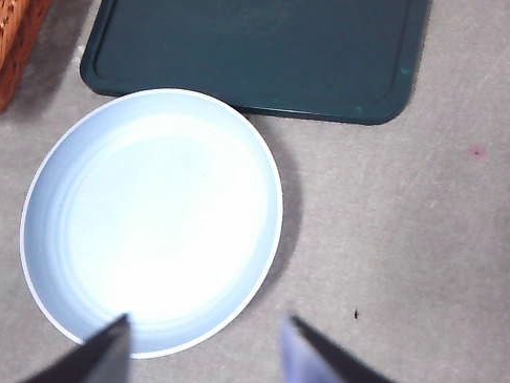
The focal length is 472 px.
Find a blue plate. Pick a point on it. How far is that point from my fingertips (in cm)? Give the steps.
Where the fingertips would meet: at (211, 346), depth: about 12.3 cm
Blue plate: at (153, 219), depth: about 36.1 cm
Forward = object depth - fingertip depth = 36.1 - 12.3 = 23.8 cm
Right of the fingertips: about -4.2 cm
Down from the fingertips: about -4.0 cm
Distance = sqrt(forward^2 + right^2 + down^2) = sqrt(23.8^2 + (-4.2)^2 + (-4.0)^2) = 24.5 cm
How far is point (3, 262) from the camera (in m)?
0.387
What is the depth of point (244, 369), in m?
0.315
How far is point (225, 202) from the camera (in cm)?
34.8
